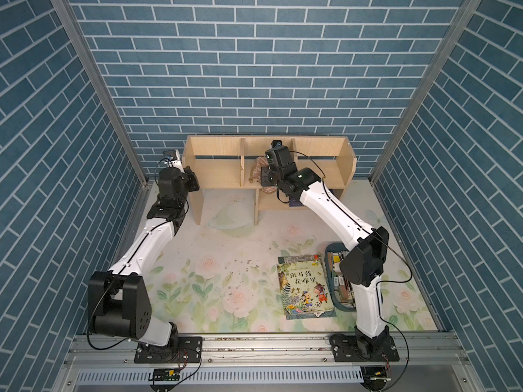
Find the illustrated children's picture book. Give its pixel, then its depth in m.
(306, 295), 0.851 m
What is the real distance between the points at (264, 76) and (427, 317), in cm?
101.5
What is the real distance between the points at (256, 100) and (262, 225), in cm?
52.2
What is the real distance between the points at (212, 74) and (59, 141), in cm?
53.4
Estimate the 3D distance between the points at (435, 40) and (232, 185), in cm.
83.2
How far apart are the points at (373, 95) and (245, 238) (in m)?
0.761
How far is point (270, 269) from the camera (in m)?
0.926
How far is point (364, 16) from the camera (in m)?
0.740
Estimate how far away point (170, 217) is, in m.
0.600
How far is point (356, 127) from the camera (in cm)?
104.4
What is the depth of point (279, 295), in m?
0.861
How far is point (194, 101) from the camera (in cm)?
95.4
